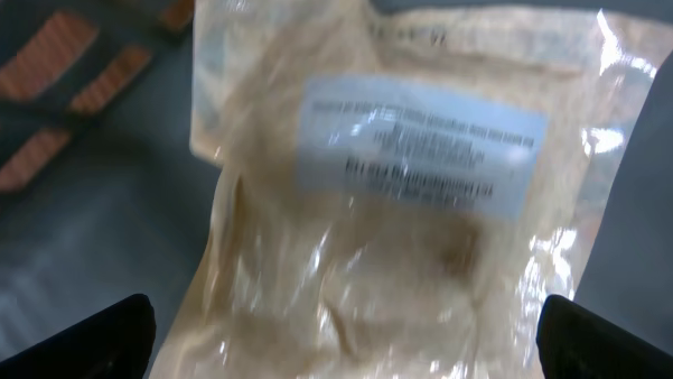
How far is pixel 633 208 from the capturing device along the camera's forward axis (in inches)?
5.50

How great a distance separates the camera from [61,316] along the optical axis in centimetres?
14.3

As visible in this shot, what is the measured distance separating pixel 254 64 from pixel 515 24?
86mm

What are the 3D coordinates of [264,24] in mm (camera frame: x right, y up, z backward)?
(-22, 51, -112)

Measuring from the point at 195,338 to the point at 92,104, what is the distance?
84 millimetres

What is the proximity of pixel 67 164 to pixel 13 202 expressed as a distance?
0.021m

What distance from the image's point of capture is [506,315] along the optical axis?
0.414 ft

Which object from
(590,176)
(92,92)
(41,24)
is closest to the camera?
(41,24)

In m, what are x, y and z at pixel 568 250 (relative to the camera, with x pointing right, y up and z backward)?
(0.086, -0.023, -0.133)

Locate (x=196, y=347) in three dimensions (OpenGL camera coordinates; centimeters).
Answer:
(-4.8, -5.4, -12.5)

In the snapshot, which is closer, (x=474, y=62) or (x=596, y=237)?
(x=474, y=62)

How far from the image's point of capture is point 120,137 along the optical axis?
12.8cm

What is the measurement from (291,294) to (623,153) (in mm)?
129

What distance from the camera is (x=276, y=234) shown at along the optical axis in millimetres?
120

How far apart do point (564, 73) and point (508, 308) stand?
83 millimetres

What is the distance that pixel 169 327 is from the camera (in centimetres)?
13.5

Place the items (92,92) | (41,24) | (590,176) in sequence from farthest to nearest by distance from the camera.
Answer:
1. (590,176)
2. (92,92)
3. (41,24)

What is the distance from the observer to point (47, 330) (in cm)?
14.4

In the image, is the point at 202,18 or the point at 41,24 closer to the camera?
the point at 41,24

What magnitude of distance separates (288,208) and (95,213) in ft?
0.247

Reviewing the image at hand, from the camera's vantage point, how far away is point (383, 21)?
0.397 ft

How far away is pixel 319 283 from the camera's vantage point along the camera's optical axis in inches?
4.64
